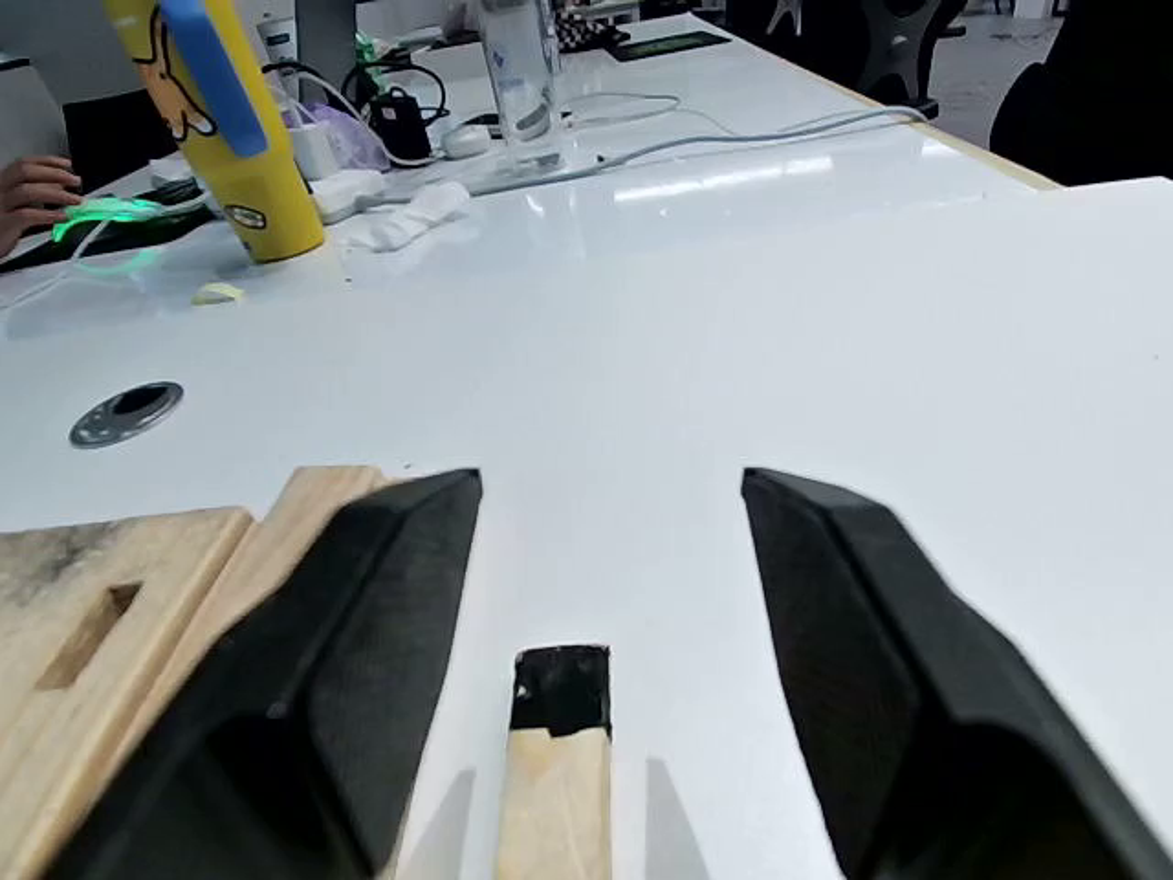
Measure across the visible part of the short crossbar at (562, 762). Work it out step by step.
Real span ≈ 2.3 cm
Edges: (506, 762), (609, 762)
Apparent span = 609 - 506 = 103 px
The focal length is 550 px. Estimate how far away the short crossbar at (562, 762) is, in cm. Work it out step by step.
Distance from the camera = focal length × real span / apparent span = 550 × 2.3 / 103 = 12.3 cm
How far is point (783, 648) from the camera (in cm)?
8.5
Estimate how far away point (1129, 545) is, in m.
0.160
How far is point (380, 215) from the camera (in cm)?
55.7
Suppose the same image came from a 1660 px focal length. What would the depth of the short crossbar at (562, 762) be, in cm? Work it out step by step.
Distance from the camera = focal length × real span / apparent span = 1660 × 2.3 / 103 = 37.1 cm
